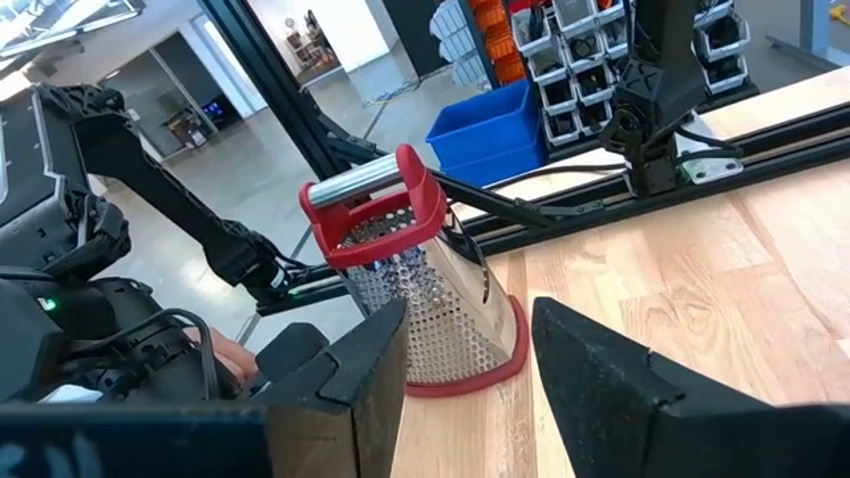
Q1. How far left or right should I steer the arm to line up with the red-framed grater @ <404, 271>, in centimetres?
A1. left: 3.1 cm

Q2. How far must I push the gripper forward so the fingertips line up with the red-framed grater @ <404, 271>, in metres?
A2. 0.244 m

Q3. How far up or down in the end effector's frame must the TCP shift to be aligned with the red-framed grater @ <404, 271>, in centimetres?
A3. down: 10.1 cm

